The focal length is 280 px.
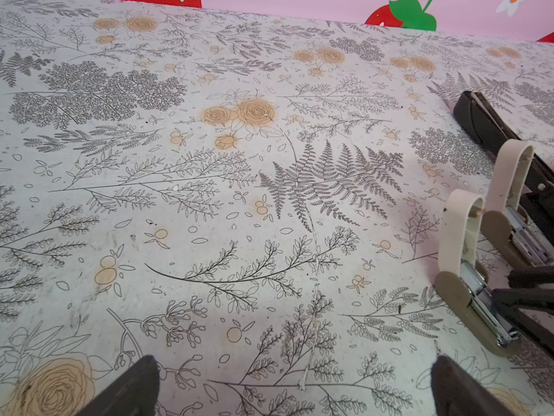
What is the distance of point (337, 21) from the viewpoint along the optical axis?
47.1cm

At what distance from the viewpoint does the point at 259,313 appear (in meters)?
0.189

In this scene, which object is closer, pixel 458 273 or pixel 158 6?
pixel 458 273

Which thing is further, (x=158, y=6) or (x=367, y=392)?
(x=158, y=6)

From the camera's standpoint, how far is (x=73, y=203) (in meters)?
0.226

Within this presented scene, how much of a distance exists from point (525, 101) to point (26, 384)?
59.6 centimetres

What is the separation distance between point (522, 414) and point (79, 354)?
272 millimetres

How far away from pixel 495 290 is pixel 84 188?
0.313 m

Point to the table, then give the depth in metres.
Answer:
[125,208], 0.227 metres

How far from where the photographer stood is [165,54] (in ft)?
1.169

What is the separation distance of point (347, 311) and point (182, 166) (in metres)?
0.180

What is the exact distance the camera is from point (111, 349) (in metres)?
0.172

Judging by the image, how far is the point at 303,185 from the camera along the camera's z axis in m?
0.256

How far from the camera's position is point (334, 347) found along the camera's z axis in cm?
17.9

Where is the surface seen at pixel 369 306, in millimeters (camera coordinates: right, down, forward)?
(67, 66, 196)

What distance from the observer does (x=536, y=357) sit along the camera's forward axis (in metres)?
0.183

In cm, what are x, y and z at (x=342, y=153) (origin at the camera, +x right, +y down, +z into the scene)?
(6.8, -5.2, 28.5)

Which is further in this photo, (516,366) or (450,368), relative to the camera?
(516,366)
